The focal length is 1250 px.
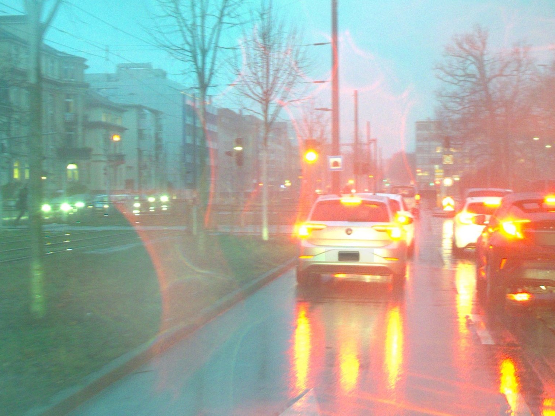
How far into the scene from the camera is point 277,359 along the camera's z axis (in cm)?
1887

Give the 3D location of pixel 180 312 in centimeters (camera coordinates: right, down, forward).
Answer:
(-109, 116, 1389)

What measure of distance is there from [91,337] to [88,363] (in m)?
1.92

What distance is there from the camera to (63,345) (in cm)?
1119

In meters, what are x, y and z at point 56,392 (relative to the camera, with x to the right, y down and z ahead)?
(-1.53, 1.27, 8.65)

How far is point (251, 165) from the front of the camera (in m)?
49.0

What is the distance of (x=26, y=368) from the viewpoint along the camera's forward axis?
9861 mm

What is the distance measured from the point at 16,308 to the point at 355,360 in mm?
5858

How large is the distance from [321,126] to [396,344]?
103 feet

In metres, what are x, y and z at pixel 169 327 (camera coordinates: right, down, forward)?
(-1.08, 1.19, 12.46)

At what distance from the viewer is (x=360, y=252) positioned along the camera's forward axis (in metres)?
18.9

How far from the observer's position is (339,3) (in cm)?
4910

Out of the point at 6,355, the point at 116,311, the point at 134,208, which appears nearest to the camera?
the point at 6,355

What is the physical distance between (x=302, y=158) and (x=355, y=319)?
31.1 meters

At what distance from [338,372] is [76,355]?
29.0 ft

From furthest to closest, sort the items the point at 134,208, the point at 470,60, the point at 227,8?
the point at 134,208 → the point at 470,60 → the point at 227,8

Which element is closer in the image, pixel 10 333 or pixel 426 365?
pixel 10 333

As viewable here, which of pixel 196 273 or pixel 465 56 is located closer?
pixel 196 273

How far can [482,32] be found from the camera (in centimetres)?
6838

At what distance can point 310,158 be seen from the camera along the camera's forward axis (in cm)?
4963

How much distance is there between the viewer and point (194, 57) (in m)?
22.7

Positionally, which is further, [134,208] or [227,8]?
[134,208]

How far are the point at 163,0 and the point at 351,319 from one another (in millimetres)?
7349
